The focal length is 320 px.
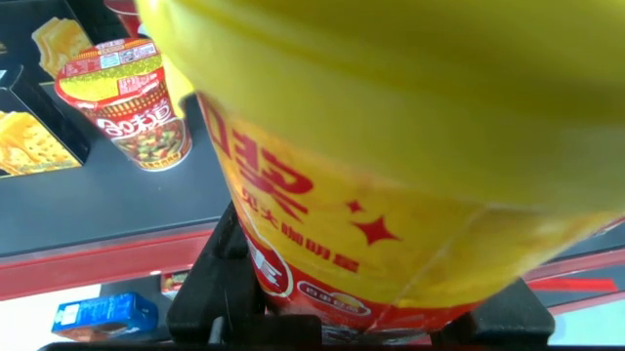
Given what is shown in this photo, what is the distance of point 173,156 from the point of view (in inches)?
12.75

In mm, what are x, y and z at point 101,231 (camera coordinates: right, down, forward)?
(-196, 49, 294)

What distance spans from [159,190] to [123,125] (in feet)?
0.256

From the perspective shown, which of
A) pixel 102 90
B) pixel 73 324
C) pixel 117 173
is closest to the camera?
pixel 102 90

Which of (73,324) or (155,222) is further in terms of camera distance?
(73,324)

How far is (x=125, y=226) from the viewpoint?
0.297m

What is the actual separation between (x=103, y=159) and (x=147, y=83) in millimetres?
140

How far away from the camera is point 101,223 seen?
0.298 meters

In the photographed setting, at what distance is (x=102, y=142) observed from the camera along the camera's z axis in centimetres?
35.2

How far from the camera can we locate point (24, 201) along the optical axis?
12.27 inches

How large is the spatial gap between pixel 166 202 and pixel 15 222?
0.450 feet

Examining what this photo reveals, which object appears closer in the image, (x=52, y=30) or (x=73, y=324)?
(x=52, y=30)

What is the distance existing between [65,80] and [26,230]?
0.147 meters

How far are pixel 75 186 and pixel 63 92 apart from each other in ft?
0.381

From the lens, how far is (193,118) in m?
0.376

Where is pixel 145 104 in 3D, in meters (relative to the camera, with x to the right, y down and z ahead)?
(-0.136, -0.060, 0.259)

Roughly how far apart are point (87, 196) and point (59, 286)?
86 mm

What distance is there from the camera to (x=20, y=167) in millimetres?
320

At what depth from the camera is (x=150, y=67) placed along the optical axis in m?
0.266

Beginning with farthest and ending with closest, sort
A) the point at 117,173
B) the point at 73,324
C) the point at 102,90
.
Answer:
the point at 73,324 > the point at 117,173 > the point at 102,90

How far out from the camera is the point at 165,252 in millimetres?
298

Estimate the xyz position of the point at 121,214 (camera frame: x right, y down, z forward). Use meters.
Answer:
(-0.182, 0.034, 0.304)
